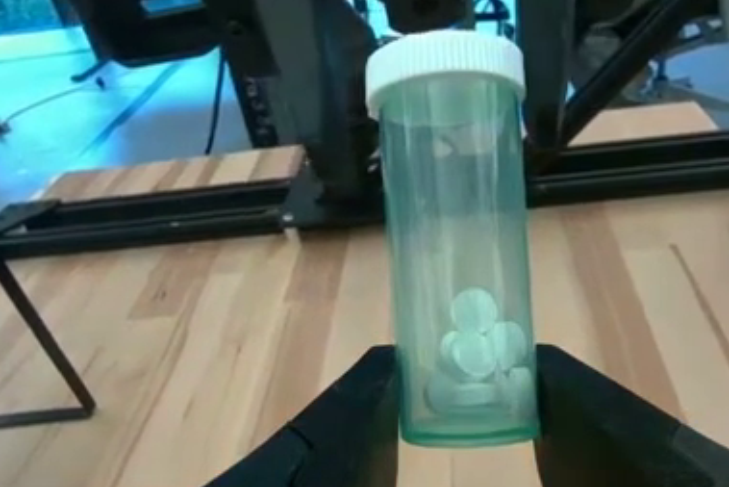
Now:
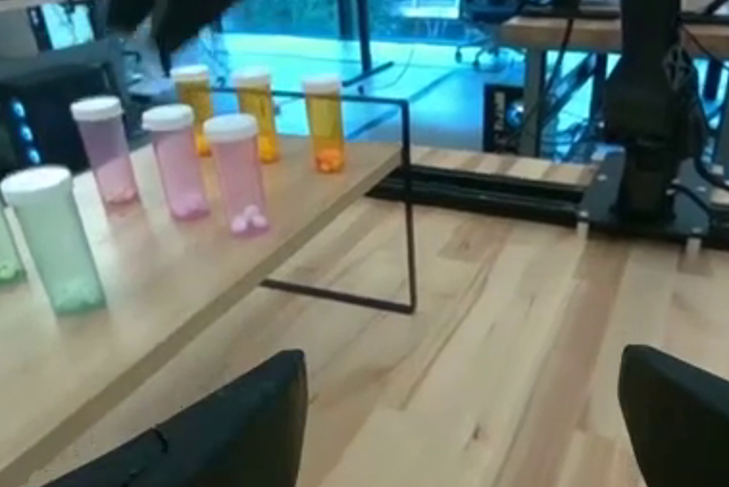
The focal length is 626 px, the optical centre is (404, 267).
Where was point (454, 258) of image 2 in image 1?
[148, 317]
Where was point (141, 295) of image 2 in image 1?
out of view
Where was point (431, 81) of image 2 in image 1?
hidden
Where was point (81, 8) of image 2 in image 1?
out of view
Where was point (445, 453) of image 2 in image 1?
out of view
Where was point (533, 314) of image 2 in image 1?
[241, 367]
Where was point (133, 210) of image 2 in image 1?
out of view
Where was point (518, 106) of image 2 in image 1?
hidden
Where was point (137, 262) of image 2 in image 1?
out of view
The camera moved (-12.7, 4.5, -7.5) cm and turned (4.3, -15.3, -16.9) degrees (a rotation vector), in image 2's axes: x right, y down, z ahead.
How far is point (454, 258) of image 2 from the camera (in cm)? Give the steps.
Match in image 1: (148, 317)
Lens distortion: small
With the camera's turn undone = (148, 317) rotated by (-4.3, 15.3, 16.9) degrees = (315, 311)
Shift in x = 315 - 454 = -139 px
Pixels from centre = 315 - 404 = -89 px
Depth = (focal length · move right - pixels from centre · move ahead) / shift = (626 · (-12.7) - (-89) · (-7.5)) / (-139) = (-7950.2 - 667.5) / (-139) = -8617.7 / (-139) = 62.0 cm
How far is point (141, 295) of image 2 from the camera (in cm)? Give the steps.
Match in image 1: out of view, so can't triangulate
Depth by eye ≈ 28.9 cm
